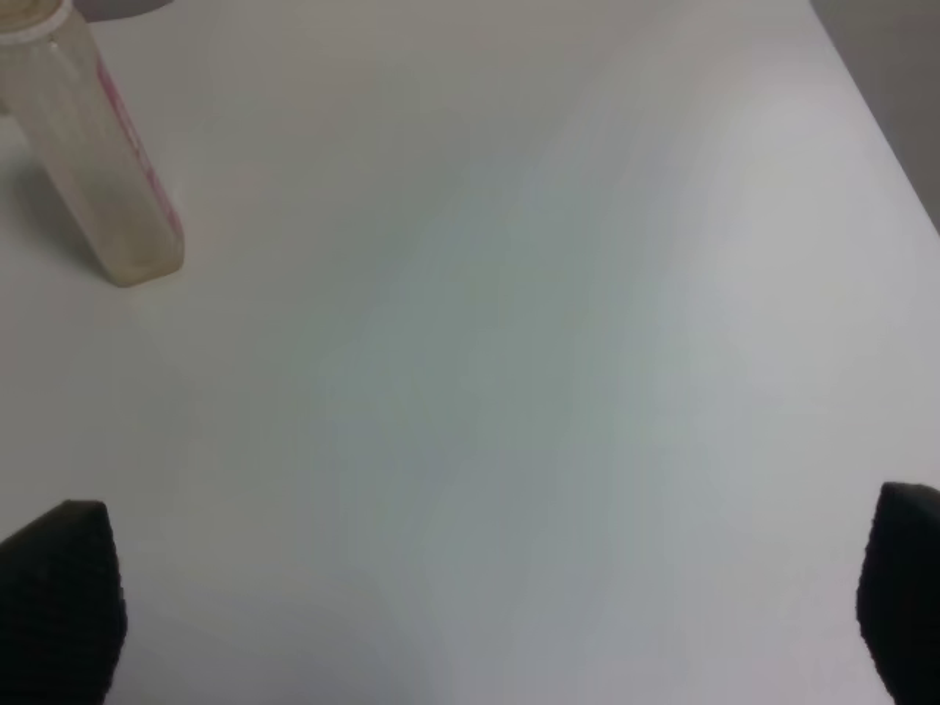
Input: How far away along the pointing direction is the bottle located at (56,87) from the gripper fingertips in m?
Output: 0.26 metres
Input: What is the up/down distance the TCP must travel in the tool frame to align with the bottle located at (56,87) in m?
Output: up by 0.04 metres
Input: left or right to line up w/ the bottle located at (56,87)?
Output: left
